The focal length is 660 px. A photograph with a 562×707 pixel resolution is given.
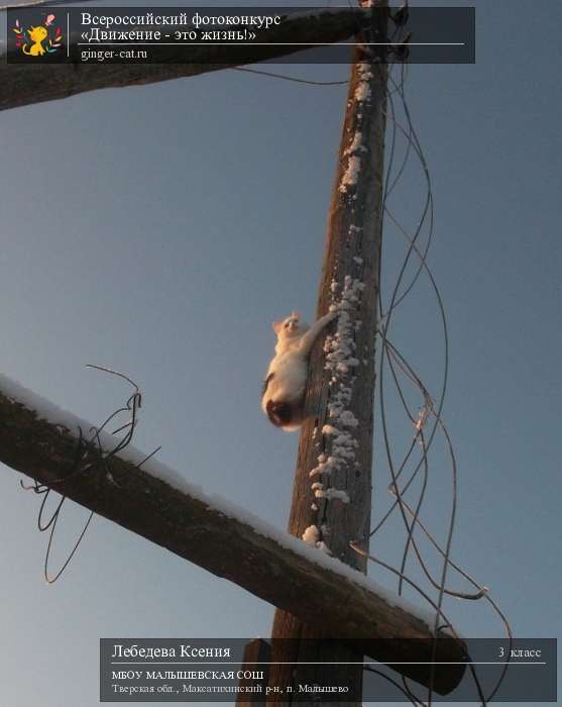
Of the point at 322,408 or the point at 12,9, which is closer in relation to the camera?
the point at 322,408

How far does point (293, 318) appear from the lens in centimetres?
383

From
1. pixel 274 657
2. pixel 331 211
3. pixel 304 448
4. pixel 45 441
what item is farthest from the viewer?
pixel 331 211

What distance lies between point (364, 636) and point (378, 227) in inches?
66.4

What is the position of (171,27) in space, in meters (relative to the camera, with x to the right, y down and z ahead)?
(-0.50, -1.48, 3.02)

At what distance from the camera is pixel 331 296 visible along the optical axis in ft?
8.59

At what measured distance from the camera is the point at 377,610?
181 centimetres

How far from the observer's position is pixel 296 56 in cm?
367

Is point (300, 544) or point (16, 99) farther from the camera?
point (16, 99)

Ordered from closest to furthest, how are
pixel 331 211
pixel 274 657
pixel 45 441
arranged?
pixel 45 441 → pixel 274 657 → pixel 331 211

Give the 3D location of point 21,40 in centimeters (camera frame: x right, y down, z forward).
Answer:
(-98, -118, 251)

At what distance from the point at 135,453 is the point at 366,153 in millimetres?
1974

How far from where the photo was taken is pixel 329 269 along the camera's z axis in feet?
8.90

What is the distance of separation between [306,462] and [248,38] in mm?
2301

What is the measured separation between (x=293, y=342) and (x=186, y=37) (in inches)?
59.1

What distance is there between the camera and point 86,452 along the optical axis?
5.23 ft

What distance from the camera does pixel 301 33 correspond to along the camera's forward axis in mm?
3594

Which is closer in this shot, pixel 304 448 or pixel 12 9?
pixel 304 448

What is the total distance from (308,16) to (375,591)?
120 inches

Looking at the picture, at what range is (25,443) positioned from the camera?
1550mm

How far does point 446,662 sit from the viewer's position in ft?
6.13

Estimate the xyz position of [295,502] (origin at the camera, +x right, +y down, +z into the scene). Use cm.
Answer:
(5, 49, 218)

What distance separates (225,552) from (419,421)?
4.35ft
